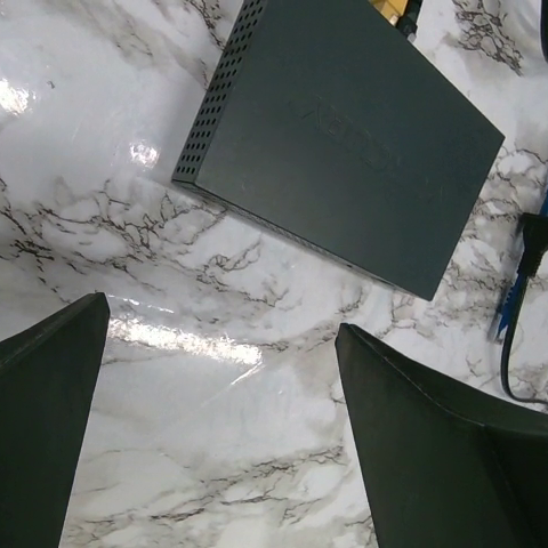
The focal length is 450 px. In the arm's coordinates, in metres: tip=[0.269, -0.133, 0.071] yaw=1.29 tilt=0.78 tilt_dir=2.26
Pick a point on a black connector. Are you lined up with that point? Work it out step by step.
Black connector: pixel (542, 231)
Where the gripper would land if lowered straight down: (159, 293)
Error right in the picture ~ 0.260 m
Error up in the picture ~ 0.012 m
Picture right, in the arm's axes = (cos(yaw), sin(yaw)) = (cos(1.29), sin(1.29)) = (0.277, 0.961)
Picture up, in the arm's axes = (-sin(yaw), cos(yaw)) = (-0.961, 0.277)
Move = error right * picture right + error up * picture up = 0.260 * (0.277, 0.961) + 0.012 * (-0.961, 0.277) = (0.060, 0.253) m
New position = tip + move = (0.269, -0.133) + (0.060, 0.253) = (0.329, 0.120) m
Distance to move = sqrt(0.060**2 + 0.253**2) = 0.260 m
Lined up (within 0.02 m)? 0.260 >= 0.02, so no
